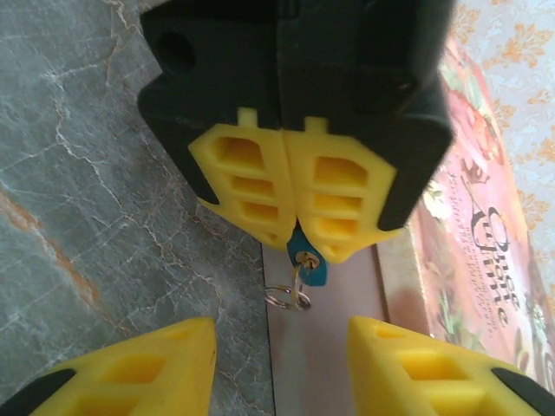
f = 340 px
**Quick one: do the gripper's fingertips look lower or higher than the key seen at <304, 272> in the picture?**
lower

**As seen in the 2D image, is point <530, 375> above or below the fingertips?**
below

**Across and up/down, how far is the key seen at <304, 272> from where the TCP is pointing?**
right by 0.7 centimetres / up by 0.5 centimetres

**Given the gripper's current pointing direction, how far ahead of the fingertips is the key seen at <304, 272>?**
roughly 2.1 centimetres

